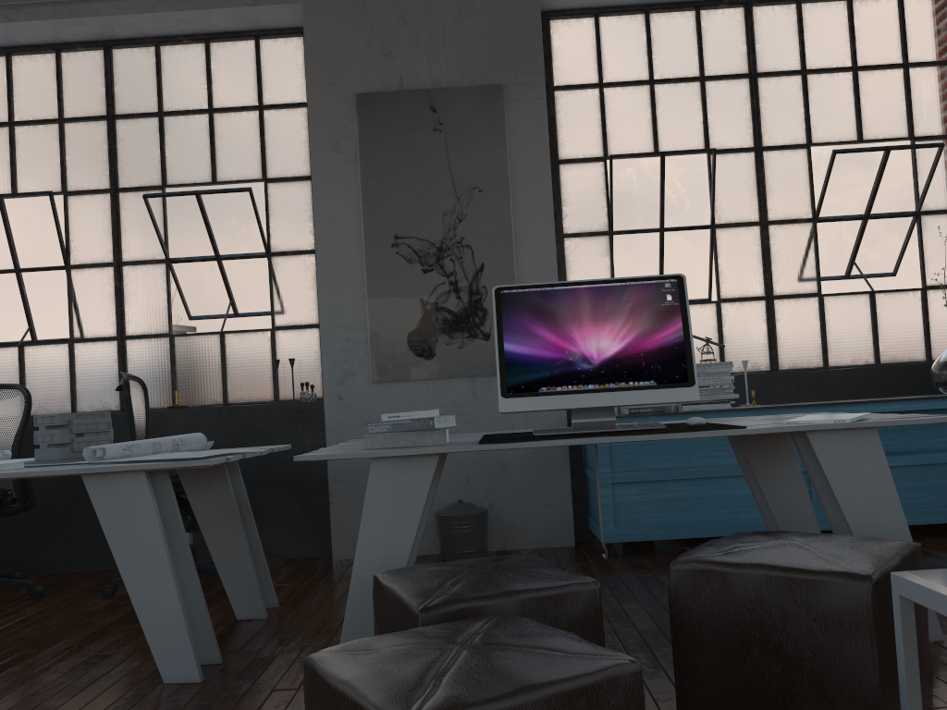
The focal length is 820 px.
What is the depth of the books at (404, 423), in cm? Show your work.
Opposite edges: (364, 429), (455, 421)
Real size ≈ 31.0 cm
Size in pixels = sqrt((455 - 364)^2 + (429 - 421)^2) = 91 px
Depth = focal length * real size / size in pixels = 820 * 31.0 / 91 = 279.3 cm
